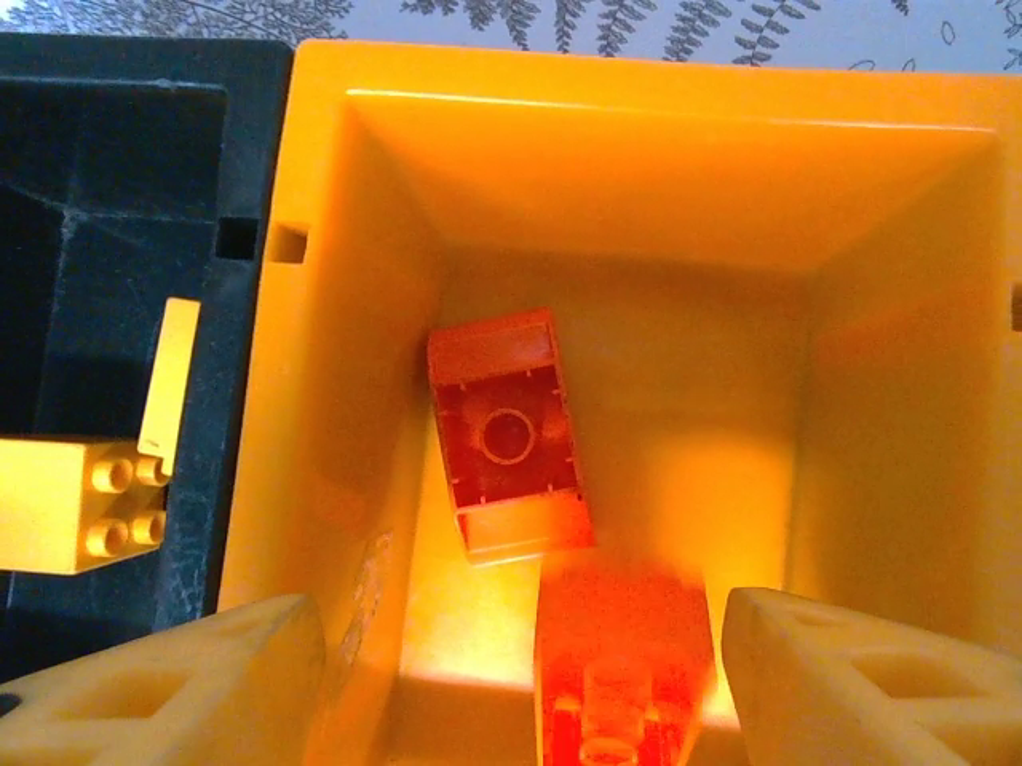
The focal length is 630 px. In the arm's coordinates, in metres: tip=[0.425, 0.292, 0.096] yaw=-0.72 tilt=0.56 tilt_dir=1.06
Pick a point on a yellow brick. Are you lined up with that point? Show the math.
Yellow brick: at (72, 503)
Spot straight below the gripper: (551, 558)
Offset right in the image: about -0.114 m
Offset up in the image: about 0.015 m
Image right, in the arm's axes = (cos(yaw), sin(yaw)) = (cos(-0.72), sin(-0.72)) = (0.752, -0.659)
Image up, in the arm's axes = (-sin(yaw), cos(yaw)) = (0.659, 0.752)
Move = offset right * image right + offset up * image up = -0.114 * (0.752, -0.659) + 0.015 * (0.659, 0.752) = (-0.076, 0.086) m
New position = tip + move = (0.425, 0.292) + (-0.076, 0.086) = (0.349, 0.378) m
Length of the move = sqrt((-0.076)^2 + 0.086^2) = 0.115 m
Lined up (within 0.02 m)? 0.115 >= 0.02, so no
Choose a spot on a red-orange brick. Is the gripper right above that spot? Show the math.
Red-orange brick: at (623, 671)
Spot straight below the gripper: (551, 558)
Offset right in the image: about 0.016 m
Offset up in the image: about -0.017 m
Image right, in the arm's axes = (cos(yaw), sin(yaw)) = (cos(-0.72), sin(-0.72)) = (0.752, -0.659)
Image up, in the arm's axes = (-sin(yaw), cos(yaw)) = (0.659, 0.752)
Move = offset right * image right + offset up * image up = 0.016 * (0.752, -0.659) + (-0.017) * (0.659, 0.752) = (0.001, -0.023) m
New position = tip + move = (0.425, 0.292) + (0.001, -0.023) = (0.426, 0.269) m
Length of the move = sqrt(0.001^2 + (-0.023)^2) = 0.023 m
Lined up (within 0.02 m)? 0.023 >= 0.02, so no
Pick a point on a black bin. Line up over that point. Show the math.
Black bin: at (96, 208)
Spot straight below the gripper: (551, 558)
Offset right in the image: about -0.134 m
Offset up in the image: about 0.100 m
Image right, in the arm's axes = (cos(yaw), sin(yaw)) = (cos(-0.72), sin(-0.72)) = (0.752, -0.659)
Image up, in the arm's axes = (-sin(yaw), cos(yaw)) = (0.659, 0.752)
Move = offset right * image right + offset up * image up = -0.134 * (0.752, -0.659) + 0.100 * (0.659, 0.752) = (-0.035, 0.164) m
New position = tip + move = (0.425, 0.292) + (-0.035, 0.164) = (0.390, 0.456) m
Length of the move = sqrt((-0.035)^2 + 0.164^2) = 0.168 m
Lined up before the move (within 0.02 m)? 0.168 >= 0.02, so no
